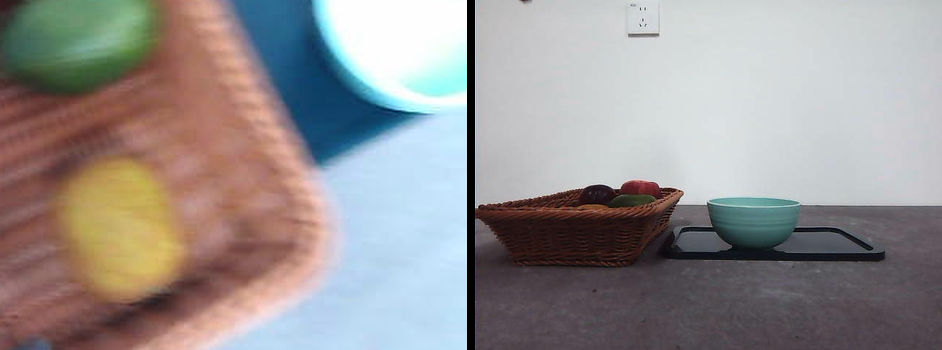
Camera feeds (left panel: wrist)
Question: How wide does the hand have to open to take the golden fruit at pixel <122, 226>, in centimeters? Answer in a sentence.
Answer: Side to side, the width of the golden fruit at pixel <122, 226> is about 5.2 cm.

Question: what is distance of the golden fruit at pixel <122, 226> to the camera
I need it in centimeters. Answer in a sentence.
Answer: From the viewpoint of this photo, the golden fruit at pixel <122, 226> is 33.9 cm away.

